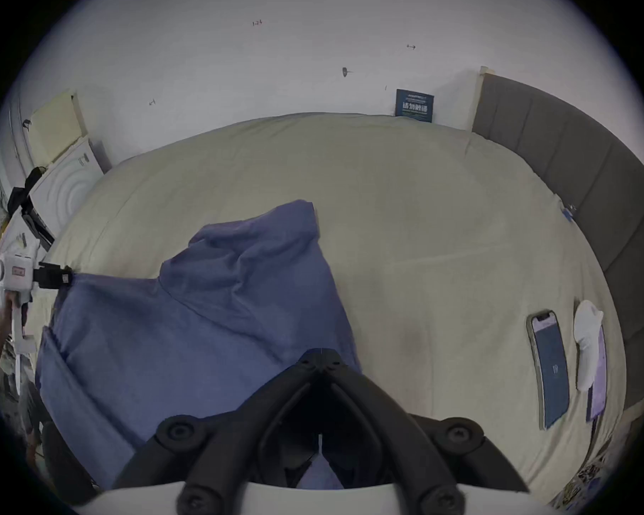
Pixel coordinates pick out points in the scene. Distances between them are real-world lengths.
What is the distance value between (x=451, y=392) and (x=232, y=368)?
0.186 metres

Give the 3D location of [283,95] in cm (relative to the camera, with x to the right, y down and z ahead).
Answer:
(-16.5, -69.6, 67.6)

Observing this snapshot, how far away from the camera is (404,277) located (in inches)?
7.49

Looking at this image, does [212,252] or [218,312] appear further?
[212,252]

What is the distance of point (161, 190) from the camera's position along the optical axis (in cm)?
35.0

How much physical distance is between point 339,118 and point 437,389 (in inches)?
29.85

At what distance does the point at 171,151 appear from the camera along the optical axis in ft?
1.928

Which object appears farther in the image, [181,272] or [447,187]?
[447,187]

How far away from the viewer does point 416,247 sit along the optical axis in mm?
212

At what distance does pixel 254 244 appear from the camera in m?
0.204

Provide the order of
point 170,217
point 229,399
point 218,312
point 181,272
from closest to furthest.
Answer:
point 229,399 < point 218,312 < point 181,272 < point 170,217

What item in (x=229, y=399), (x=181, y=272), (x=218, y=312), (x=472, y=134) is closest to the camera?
(x=229, y=399)

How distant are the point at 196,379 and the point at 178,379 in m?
0.023

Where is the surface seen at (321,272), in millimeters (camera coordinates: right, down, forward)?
(-1, 14, 189)

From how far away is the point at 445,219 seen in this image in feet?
0.777

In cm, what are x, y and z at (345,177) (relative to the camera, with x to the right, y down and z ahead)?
(3.7, -12.9, 30.7)

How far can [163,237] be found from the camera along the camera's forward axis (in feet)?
0.809

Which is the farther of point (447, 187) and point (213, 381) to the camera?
point (447, 187)

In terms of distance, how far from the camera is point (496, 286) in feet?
0.570

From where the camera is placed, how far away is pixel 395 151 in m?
0.377

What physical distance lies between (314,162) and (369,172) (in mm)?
104

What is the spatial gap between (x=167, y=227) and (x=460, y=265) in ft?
1.355

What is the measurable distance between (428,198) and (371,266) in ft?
0.526
